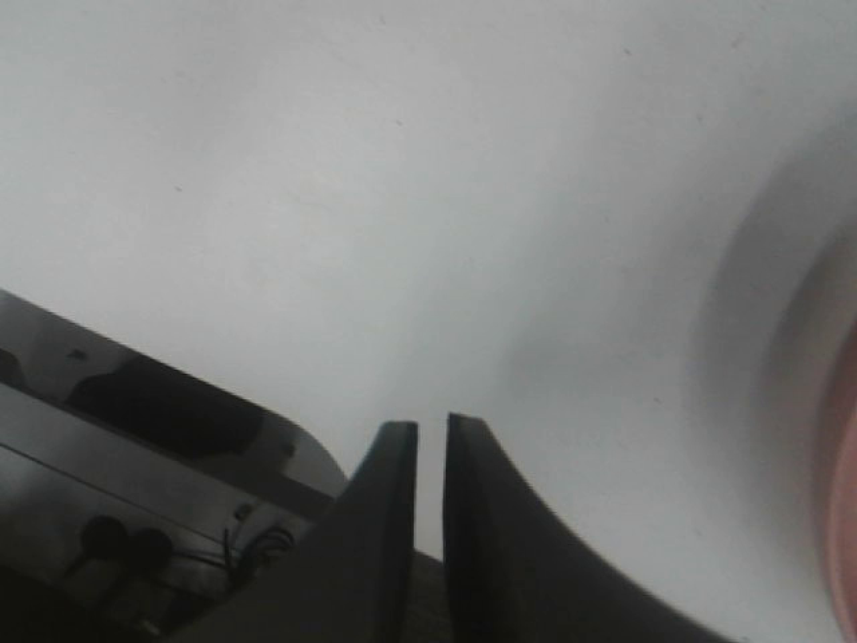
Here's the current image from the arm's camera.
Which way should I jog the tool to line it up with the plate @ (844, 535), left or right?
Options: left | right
right
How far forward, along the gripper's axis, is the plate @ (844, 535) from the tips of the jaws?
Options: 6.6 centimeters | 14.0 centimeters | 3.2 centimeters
6.6 centimeters
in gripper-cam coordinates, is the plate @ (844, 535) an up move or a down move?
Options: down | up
down
